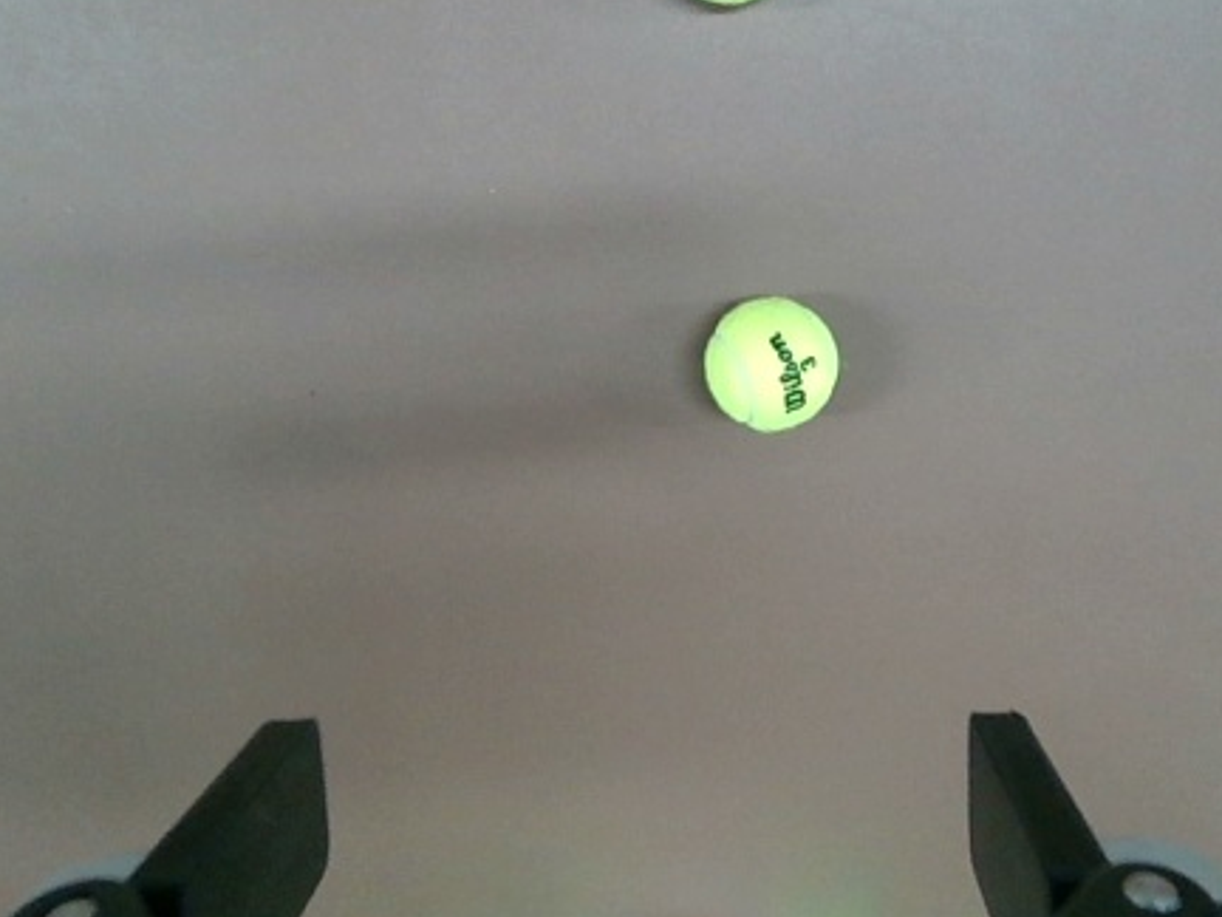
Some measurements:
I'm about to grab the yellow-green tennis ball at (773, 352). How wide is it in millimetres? Best guess: 65 mm.
